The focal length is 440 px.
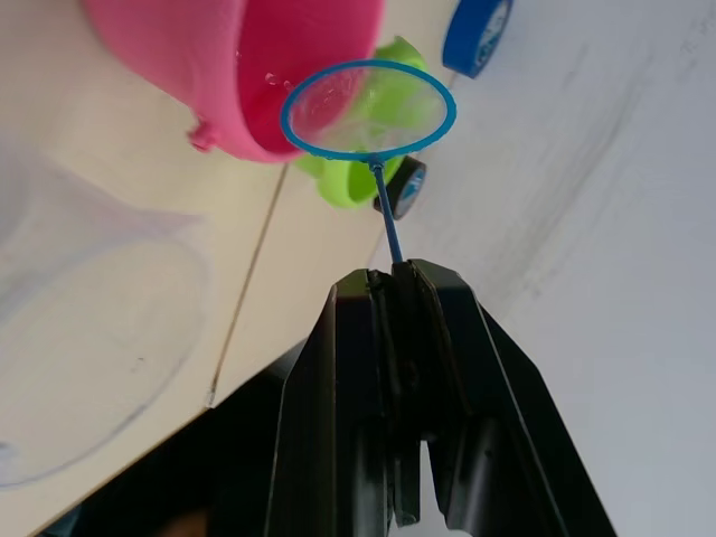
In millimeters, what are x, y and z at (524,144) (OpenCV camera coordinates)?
(242, -176, 637)

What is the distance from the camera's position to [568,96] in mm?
599

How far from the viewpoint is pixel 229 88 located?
6.03 inches

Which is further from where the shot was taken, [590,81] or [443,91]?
[590,81]

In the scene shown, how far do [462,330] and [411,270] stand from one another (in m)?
0.021

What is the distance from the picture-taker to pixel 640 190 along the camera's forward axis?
0.593m

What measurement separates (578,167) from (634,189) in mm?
79

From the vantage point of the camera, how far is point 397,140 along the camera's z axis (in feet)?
0.598

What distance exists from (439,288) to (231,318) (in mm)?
372

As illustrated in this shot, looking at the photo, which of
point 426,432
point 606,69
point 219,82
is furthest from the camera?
point 606,69

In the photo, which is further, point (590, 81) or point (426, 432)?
point (590, 81)

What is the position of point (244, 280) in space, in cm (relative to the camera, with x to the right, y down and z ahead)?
(-10.3, 1.4, 39.4)

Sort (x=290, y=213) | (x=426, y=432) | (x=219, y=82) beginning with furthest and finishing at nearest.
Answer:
(x=290, y=213) → (x=219, y=82) → (x=426, y=432)

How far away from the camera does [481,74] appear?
0.635m

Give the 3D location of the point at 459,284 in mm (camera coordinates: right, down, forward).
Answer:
(17, 3, 74)

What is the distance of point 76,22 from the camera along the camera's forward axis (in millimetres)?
158

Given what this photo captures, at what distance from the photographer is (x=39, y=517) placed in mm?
294

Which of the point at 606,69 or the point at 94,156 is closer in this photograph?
the point at 94,156

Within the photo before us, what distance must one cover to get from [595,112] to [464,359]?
65.2 centimetres

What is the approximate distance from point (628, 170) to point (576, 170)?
6.5 centimetres

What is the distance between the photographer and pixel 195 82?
0.155 m

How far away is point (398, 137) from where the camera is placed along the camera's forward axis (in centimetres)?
18.3

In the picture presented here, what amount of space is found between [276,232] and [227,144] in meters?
0.225
